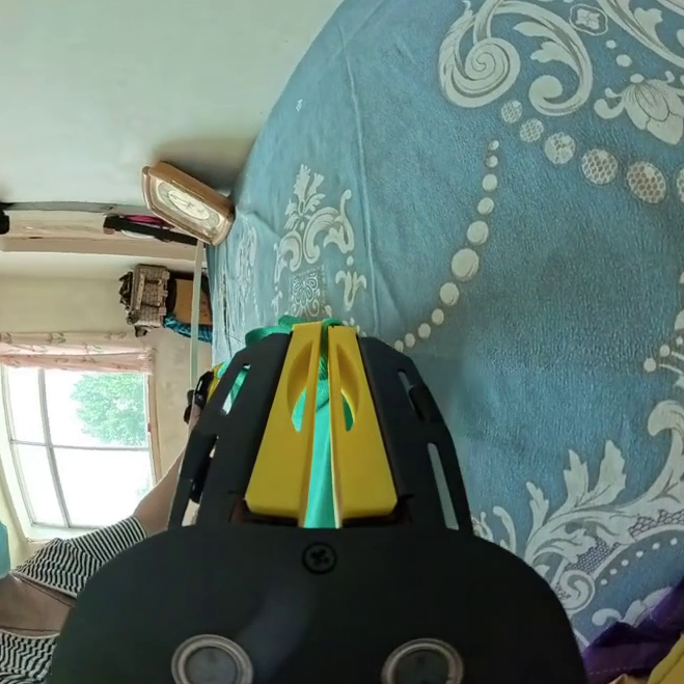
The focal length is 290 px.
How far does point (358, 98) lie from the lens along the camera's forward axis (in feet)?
1.159

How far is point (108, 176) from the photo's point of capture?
102.7 cm

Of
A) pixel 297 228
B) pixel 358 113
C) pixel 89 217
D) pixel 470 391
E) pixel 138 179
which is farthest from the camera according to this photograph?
pixel 89 217

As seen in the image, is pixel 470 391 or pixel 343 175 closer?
pixel 470 391

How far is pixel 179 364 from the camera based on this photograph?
13.397ft

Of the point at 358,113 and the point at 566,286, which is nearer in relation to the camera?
the point at 566,286

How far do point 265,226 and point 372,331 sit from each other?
0.552m

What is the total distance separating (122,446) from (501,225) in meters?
5.598

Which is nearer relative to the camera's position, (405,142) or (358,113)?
(405,142)

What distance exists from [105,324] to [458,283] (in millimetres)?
4768

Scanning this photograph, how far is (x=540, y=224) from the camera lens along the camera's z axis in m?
0.169

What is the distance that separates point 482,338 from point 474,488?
12.2 centimetres

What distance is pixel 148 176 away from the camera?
99.5cm

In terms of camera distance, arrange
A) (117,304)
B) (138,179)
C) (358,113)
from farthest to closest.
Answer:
(117,304)
(138,179)
(358,113)

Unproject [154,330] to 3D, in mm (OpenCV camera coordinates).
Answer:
(-2835, -163, 3844)

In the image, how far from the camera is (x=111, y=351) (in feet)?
11.282

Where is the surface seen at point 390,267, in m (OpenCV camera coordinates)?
(0.055, -0.084, 0.319)

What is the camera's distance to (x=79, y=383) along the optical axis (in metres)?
3.430

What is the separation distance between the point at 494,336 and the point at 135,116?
4.052 feet

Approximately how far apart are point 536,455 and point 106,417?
542.8 cm

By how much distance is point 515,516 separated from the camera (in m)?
0.174

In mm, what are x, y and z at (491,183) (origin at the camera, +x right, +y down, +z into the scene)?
(124, -128, 200)

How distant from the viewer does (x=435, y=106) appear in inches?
9.43
